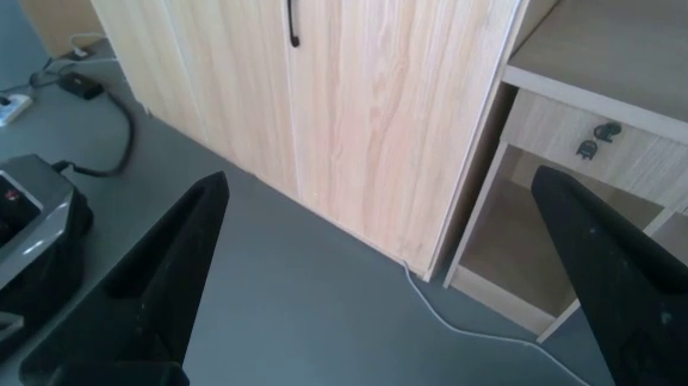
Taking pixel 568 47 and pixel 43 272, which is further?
pixel 43 272

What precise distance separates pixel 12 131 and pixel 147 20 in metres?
0.759

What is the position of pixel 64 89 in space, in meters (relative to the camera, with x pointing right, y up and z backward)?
(-1.097, 0.405, -1.536)

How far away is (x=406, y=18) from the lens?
662 mm

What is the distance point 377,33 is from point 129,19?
830 millimetres

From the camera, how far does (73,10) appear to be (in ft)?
5.281

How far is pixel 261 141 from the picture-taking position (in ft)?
3.686

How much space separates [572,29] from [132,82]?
1325mm

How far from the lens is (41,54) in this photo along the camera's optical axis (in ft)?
5.552

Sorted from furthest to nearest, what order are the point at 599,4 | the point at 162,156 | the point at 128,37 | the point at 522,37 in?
the point at 162,156 > the point at 128,37 > the point at 599,4 > the point at 522,37

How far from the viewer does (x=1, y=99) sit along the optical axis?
1.454 metres

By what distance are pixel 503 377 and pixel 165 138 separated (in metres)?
1.305

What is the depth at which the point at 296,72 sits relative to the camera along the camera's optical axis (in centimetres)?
87.7

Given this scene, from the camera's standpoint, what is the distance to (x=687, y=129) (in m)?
0.544

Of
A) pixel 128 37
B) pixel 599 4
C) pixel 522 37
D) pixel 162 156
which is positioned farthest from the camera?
pixel 162 156

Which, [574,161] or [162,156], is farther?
[162,156]

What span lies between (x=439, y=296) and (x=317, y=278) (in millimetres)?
348

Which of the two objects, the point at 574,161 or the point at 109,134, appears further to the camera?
the point at 109,134

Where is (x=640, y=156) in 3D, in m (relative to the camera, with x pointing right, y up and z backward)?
(0.457, 0.056, -0.609)

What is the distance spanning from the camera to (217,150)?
1312 millimetres

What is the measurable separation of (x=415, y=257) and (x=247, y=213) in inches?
21.36

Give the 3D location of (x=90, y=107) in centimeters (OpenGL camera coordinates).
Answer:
(-96.8, 32.4, -149.0)

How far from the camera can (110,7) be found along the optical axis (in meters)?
1.152
